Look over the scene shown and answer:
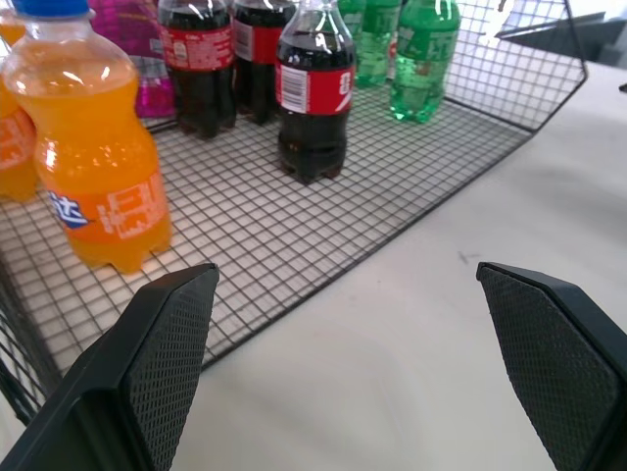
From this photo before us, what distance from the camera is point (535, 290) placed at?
0.258 feet

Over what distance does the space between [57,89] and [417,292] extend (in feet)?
0.719

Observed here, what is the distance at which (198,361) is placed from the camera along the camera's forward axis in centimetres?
8.9

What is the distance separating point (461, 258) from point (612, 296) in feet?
0.323

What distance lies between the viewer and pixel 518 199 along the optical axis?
332mm

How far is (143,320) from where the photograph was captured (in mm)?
70

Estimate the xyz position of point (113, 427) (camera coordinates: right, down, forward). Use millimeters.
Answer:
(-31, 29, 59)

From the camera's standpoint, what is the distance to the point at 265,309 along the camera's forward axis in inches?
8.95

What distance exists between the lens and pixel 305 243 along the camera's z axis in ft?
0.895

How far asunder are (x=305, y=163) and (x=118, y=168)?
0.488ft

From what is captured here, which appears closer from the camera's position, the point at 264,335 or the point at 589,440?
the point at 589,440

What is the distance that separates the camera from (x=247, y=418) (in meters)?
0.178

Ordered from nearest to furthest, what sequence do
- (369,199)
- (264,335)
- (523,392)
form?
(523,392), (264,335), (369,199)

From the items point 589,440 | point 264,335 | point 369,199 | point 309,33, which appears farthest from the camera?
point 369,199

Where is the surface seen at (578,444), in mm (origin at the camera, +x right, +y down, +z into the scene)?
(45, 35, 66)

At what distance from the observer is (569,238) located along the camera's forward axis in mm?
296

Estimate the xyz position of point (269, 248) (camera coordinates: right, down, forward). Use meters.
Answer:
(-0.030, 0.007, 0.266)

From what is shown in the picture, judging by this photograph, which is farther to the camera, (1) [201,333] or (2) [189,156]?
(2) [189,156]

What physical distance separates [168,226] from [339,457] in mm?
168

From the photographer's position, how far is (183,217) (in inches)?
11.30

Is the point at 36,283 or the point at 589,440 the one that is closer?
the point at 589,440

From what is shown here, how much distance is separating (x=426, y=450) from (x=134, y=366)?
0.156 metres
